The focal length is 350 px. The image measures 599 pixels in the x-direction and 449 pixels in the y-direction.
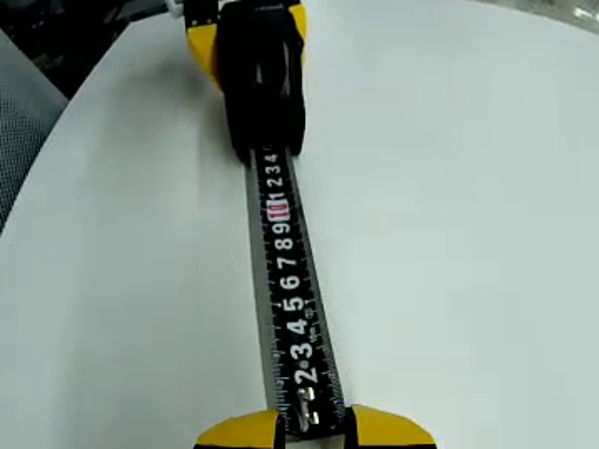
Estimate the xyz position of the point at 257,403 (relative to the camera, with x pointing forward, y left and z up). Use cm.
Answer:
(12.5, 1.7, -6.9)

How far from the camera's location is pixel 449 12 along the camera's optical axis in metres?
0.444

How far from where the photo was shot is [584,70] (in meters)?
0.319

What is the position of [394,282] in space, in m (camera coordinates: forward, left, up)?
(0.160, -0.044, -0.027)

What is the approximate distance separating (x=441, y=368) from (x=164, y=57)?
0.397m

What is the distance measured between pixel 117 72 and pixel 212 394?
0.366 meters

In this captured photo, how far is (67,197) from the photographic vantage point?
0.699 feet

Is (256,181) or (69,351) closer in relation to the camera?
(69,351)

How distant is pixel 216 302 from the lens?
15.5 cm

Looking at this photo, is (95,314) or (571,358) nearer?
(571,358)

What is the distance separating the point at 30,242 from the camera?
18.8 centimetres

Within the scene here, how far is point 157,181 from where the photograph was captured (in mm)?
215

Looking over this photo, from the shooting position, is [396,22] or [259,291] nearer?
[259,291]

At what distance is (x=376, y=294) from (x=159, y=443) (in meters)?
0.115

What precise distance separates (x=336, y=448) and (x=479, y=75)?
338 mm

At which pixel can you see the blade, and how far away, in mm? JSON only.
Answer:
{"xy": [286, 294], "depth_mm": 146}

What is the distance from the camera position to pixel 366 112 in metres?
0.255

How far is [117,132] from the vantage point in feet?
0.844
